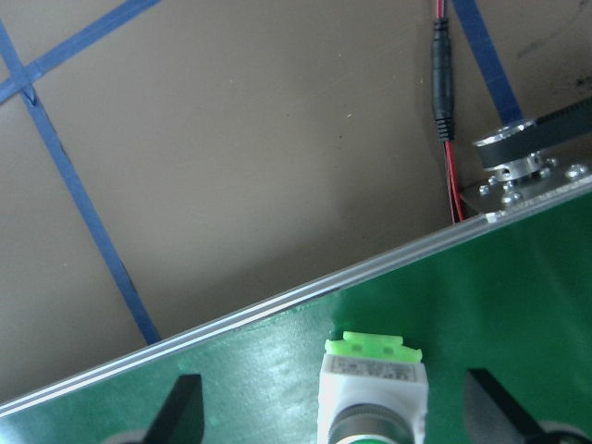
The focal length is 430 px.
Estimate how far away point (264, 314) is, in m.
0.188
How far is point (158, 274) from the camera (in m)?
0.265
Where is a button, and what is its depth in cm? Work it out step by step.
Pixel: (373, 388)
Edge pixels: (319, 387), (428, 390)
Span in the image = sqrt((428 - 319)^2 + (390 - 387)^2) = 109 px
Physical span: about 4.6 cm
Depth = focal length * physical span / span in the image = 430 * 4.6 / 109 = 18.1 cm
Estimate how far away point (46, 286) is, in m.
0.280
